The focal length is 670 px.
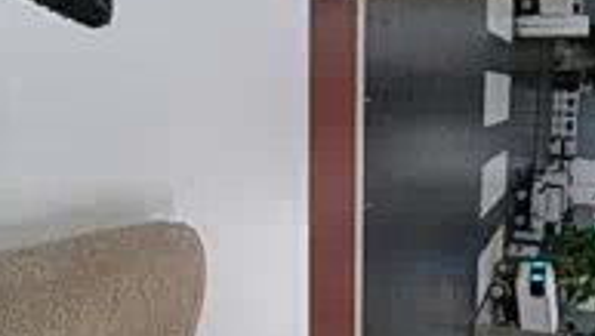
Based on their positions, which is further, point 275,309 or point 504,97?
point 504,97

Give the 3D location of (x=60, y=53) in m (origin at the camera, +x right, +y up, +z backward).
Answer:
(-0.103, 0.050, -0.311)

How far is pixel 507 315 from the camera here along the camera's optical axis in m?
7.011

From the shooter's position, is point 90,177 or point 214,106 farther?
point 214,106

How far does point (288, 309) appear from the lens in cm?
53.4

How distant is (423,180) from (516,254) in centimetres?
450.5

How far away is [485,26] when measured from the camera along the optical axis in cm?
625.7

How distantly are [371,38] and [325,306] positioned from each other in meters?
1.318

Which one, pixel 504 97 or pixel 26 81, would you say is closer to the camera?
pixel 26 81

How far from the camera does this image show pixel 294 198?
531 millimetres

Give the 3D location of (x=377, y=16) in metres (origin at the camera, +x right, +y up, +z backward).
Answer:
(0.411, 0.756, -3.367)

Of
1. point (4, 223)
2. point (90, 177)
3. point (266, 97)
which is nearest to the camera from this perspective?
point (4, 223)

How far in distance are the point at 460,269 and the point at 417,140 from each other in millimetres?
1909

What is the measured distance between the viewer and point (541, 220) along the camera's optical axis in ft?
28.946

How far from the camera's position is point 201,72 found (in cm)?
41.2

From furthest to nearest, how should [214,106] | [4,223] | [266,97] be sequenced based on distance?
[266,97], [214,106], [4,223]

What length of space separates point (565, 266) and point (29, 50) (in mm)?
8858

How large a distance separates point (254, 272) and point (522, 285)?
6.962 m

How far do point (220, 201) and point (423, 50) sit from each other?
392.6 centimetres

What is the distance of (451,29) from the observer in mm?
4896

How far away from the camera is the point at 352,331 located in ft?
10.673

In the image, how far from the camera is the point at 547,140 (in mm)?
11790

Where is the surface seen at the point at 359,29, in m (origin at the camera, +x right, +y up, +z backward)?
(0.295, 0.641, -3.119)
